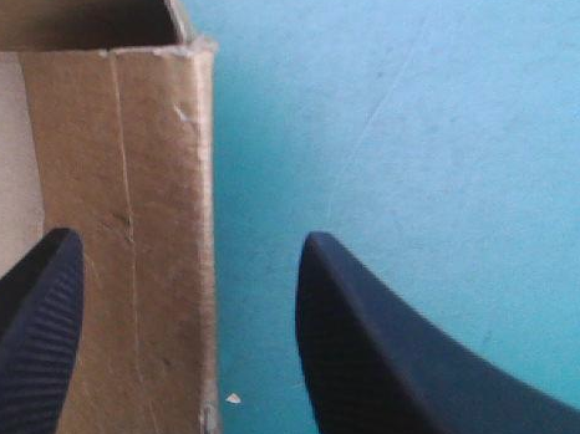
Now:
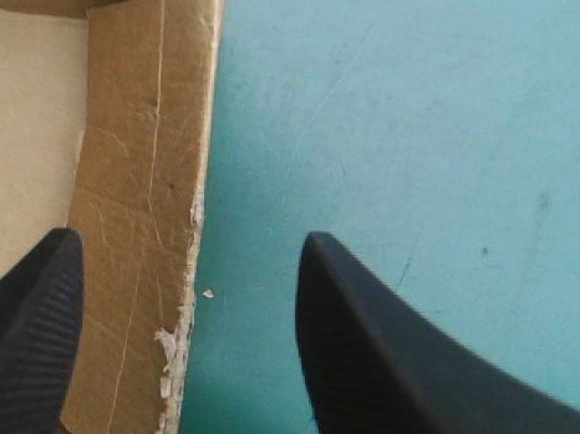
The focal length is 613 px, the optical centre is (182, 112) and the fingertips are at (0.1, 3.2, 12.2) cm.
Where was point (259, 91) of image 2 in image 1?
[275, 126]
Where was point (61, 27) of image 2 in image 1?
out of view
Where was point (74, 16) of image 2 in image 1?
[1, 50]
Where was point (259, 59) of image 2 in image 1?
[271, 80]
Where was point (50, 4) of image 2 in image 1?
out of view
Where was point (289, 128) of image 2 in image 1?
[320, 173]
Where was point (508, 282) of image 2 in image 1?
out of view
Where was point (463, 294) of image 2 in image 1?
[561, 367]
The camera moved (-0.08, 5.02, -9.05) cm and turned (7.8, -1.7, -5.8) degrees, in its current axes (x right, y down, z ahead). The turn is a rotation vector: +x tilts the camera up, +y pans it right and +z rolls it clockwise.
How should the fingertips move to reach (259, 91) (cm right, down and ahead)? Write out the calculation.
In image 1: (275, 126)
Lens distortion: small
With the camera's turn undone = (275, 126) rotated by (-7.8, 1.7, 5.8) degrees = (289, 221)
Disparity in y = 221 - 91 = 130 px
Pixels from centre = 221 - 112 = 109 px
Depth = (focal length * move down - pixels from centre * move ahead) / disparity = (613 * 5.02 - 109 * (-9.05)) / 130 = (3077.26 - (-986.45)) / 130 = 4063.71 / 130 = 31.3 cm
Right of the camera = (x - centre x) * depth / focal length = (259 - 182) * 31.3 / 613 = 3.9 cm
Down from the camera = (y - centre y) * depth / focal length = (91 - 112) * 31.3 / 613 = -1.1 cm
Offset = (right, down, depth) - fingertips = (3.9, -1.1, 31.3) - (0.1, 3.2, 12.2) = (3.8, -4.3, 19.1) cm
Between the fingers? no
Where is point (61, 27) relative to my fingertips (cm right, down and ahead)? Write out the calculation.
In image 1: out of view, so can't triangulate
Depth: about 30.8 cm
Right of the camera = (x - centre x) * depth / focal length = (61 - 182) * 30.8 / 613 = -6.1 cm
Down from the camera = (y - centre y) * depth / focal length = (27 - 112) * 30.8 / 613 = -4.3 cm
Offset = (right, down, depth) - fingertips = (-6.1, -4.3, 30.8) - (0.1, 3.2, 12.2) = (-6.2, -7.5, 18.6) cm
Between the fingers? no
